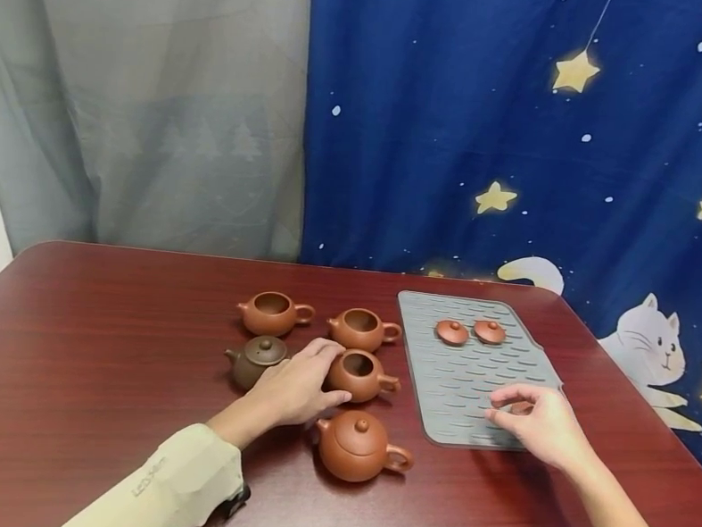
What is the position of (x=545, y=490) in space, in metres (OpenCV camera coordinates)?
(0.228, 0.294, 0.504)

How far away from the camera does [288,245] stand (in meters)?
0.789

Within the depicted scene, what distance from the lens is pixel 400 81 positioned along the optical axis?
587 mm

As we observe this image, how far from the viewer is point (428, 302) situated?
75.9 cm

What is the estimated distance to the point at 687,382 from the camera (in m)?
0.605

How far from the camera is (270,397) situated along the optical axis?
0.433 metres

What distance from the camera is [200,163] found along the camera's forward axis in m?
0.663

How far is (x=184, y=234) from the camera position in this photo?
74.6 centimetres

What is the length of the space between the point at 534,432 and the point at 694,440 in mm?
331

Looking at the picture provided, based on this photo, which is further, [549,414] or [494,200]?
[494,200]

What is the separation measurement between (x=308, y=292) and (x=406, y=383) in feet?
0.771

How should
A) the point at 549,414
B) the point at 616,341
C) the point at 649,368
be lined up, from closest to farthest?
the point at 549,414, the point at 649,368, the point at 616,341

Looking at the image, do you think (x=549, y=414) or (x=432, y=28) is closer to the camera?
(x=549, y=414)

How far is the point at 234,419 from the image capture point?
41.1 centimetres

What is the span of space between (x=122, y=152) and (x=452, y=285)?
64.0cm

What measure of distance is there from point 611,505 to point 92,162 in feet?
2.833

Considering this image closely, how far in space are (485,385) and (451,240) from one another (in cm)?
29.6

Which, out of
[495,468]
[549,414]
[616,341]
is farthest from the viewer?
[616,341]

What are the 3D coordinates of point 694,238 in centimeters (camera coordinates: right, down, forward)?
(52.1, -4.2, 62.4)

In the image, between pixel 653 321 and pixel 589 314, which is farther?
pixel 589 314

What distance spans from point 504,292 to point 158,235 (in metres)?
0.670

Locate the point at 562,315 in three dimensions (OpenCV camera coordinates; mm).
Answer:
(410, 112, 813)

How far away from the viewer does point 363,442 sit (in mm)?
464
